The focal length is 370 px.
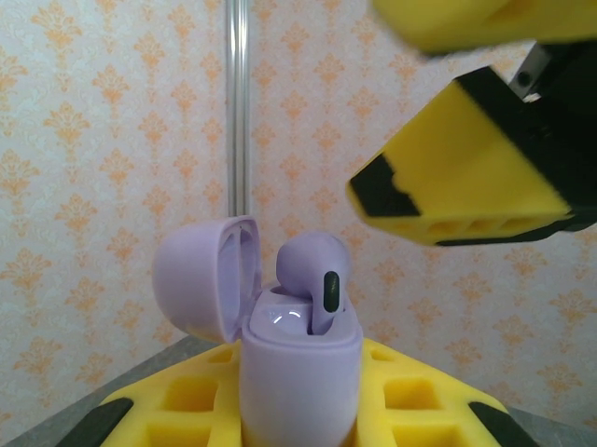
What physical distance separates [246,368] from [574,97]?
0.13m

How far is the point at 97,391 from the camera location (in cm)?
57.2

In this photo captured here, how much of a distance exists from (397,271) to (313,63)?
16.53 inches

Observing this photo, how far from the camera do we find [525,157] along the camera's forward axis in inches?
4.30

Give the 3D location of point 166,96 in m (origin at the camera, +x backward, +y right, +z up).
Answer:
(-0.627, -0.219, 0.220)

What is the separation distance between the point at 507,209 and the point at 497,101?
0.132ft

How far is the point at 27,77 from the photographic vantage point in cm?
44.4

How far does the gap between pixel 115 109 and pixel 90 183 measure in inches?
4.69

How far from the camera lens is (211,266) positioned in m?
0.07

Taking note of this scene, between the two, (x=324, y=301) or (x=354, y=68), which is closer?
(x=324, y=301)

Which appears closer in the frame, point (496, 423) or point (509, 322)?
point (496, 423)

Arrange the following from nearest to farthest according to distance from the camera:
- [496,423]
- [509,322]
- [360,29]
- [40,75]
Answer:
[496,423] < [40,75] < [509,322] < [360,29]

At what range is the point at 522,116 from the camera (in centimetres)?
11.6

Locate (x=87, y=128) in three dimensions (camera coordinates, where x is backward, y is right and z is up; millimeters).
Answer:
(-516, -293, 137)

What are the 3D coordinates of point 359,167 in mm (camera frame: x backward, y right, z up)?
(-680, 121, 106)

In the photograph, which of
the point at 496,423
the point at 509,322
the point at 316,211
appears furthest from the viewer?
the point at 316,211

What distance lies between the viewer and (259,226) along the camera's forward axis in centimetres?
81.4

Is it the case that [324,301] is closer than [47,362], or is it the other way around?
[324,301]

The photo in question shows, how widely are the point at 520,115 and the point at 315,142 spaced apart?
2.006 feet

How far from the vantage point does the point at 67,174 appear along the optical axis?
0.50m

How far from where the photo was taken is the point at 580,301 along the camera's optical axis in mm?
547

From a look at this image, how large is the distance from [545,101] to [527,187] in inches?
1.42

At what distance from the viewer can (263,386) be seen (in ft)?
0.20
